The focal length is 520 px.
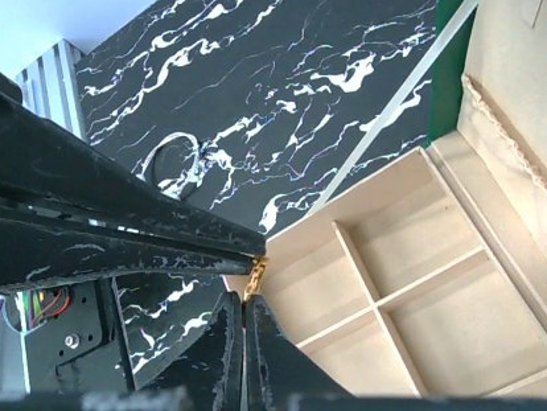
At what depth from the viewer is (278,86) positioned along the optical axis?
1.603ft

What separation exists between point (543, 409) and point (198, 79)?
531 millimetres

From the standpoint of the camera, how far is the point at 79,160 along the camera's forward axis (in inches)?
4.10

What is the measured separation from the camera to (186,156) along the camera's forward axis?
1.679 ft

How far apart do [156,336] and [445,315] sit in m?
0.253

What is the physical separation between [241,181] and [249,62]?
12.4 centimetres

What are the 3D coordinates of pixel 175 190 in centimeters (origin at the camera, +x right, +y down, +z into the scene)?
(-9.7, -1.4, 50.5)

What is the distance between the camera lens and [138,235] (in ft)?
0.379

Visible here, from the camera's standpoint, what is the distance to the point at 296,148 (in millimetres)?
458

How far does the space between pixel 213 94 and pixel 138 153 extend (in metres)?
0.102

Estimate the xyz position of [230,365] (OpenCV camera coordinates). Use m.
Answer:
(-0.008, 0.028, 0.090)

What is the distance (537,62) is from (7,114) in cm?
21.5

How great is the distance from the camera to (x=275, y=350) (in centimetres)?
9.8

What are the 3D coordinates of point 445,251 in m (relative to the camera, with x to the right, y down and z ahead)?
(0.121, 0.033, 0.368)

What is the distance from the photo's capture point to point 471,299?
1.151 feet

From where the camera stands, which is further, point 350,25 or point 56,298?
point 56,298

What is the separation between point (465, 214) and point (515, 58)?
102mm

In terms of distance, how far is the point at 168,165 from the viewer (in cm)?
51.9

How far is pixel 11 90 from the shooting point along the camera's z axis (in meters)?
0.145

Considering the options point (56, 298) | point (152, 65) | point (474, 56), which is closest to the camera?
point (474, 56)

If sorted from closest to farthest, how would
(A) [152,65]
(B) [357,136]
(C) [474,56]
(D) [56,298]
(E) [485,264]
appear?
(C) [474,56], (E) [485,264], (B) [357,136], (D) [56,298], (A) [152,65]

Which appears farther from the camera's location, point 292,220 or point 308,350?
point 292,220

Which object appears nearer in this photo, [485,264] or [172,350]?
[485,264]
